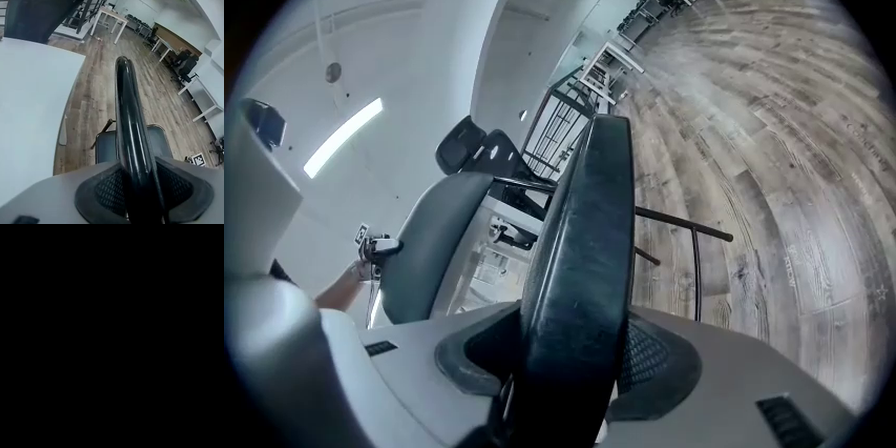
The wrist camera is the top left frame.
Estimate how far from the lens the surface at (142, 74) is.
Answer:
2129 mm
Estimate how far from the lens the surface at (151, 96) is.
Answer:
1760 mm
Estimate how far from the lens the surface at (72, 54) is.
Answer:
289 mm
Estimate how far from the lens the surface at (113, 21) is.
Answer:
4843 mm
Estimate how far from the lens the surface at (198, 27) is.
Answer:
2207 mm
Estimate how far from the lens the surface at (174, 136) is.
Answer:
1353 mm
